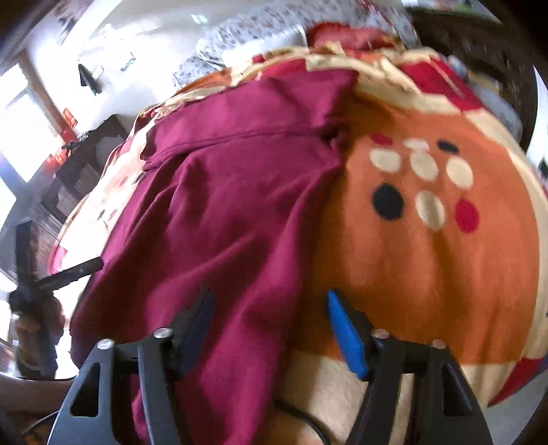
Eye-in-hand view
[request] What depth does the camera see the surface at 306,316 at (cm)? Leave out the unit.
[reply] 11.7
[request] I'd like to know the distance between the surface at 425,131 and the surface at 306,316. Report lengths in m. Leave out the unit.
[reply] 0.255
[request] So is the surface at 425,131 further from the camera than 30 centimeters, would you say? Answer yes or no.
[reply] No
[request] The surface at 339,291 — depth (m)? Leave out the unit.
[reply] 0.107
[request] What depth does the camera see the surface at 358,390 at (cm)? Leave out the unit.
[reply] 8.4
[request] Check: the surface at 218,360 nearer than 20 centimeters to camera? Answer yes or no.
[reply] Yes
